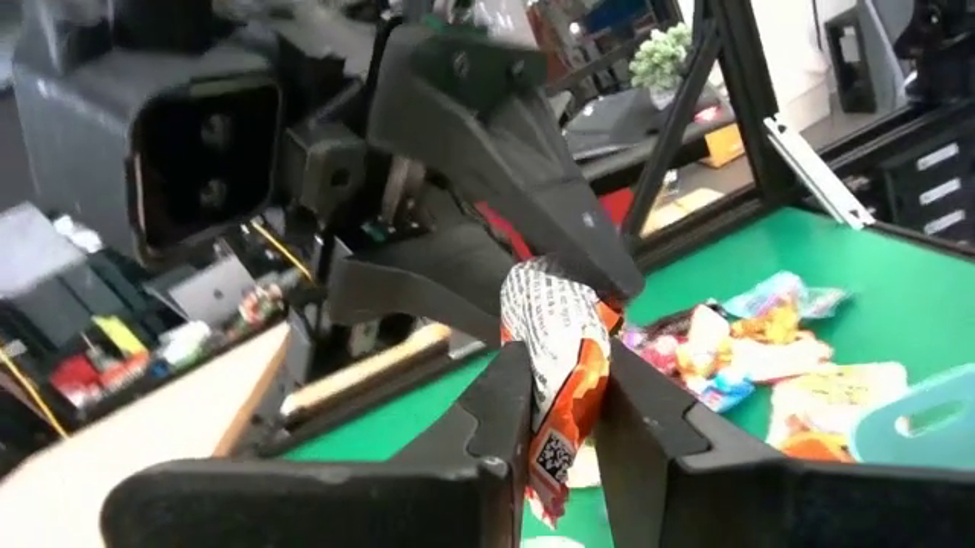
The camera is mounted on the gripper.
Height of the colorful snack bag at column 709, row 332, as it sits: 40 mm
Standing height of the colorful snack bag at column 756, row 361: 28 mm
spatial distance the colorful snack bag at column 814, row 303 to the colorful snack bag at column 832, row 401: 120 mm
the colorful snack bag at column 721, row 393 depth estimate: 369 mm
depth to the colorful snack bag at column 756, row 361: 368 mm
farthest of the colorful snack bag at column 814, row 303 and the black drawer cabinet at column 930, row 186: the black drawer cabinet
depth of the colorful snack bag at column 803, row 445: 254 mm
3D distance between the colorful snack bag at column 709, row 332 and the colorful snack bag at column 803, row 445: 154 mm
